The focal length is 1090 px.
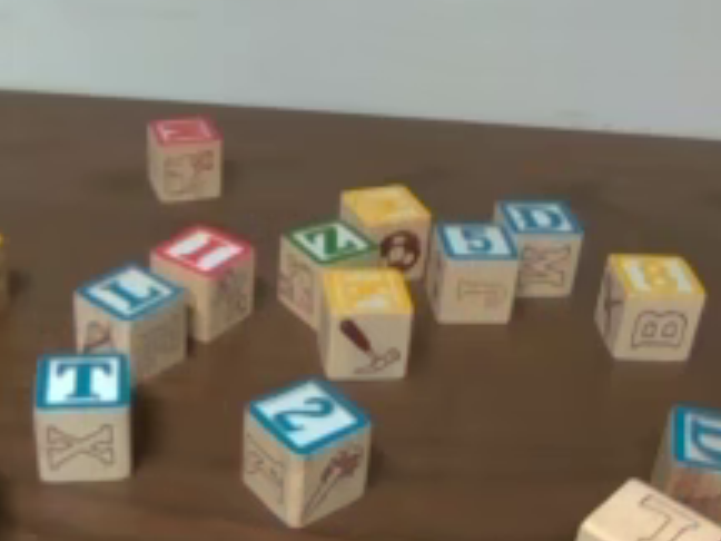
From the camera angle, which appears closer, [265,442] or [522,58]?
[265,442]

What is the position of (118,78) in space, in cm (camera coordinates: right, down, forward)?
(-14.0, -11.0, 61.4)

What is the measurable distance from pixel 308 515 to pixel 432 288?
0.136 metres

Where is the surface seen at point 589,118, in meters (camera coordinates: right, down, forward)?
(0.125, -0.085, 0.624)

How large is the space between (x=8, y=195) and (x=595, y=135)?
323mm

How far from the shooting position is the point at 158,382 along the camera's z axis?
395mm

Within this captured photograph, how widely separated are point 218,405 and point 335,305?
0.056 meters

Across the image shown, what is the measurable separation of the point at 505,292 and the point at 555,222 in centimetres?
4.1

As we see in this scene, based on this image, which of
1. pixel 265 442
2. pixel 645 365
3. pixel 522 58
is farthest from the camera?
pixel 522 58

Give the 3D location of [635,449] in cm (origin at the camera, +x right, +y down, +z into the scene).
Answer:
(9.5, 6.2, 39.0)

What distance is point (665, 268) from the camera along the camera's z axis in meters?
0.434

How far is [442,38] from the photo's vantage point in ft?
1.970

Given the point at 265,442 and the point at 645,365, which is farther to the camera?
the point at 645,365

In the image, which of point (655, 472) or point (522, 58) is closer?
point (655, 472)

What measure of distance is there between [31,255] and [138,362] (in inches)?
4.22

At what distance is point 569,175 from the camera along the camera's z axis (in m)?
0.577

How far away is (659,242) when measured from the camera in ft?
1.708

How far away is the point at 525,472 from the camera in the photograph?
0.374 m

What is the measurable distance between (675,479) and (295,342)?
0.495ft

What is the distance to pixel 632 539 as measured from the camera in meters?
0.309

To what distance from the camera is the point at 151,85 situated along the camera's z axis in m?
0.614

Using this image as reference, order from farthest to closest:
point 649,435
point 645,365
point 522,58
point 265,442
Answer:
point 522,58 > point 645,365 > point 649,435 > point 265,442

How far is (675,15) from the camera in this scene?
0.594m
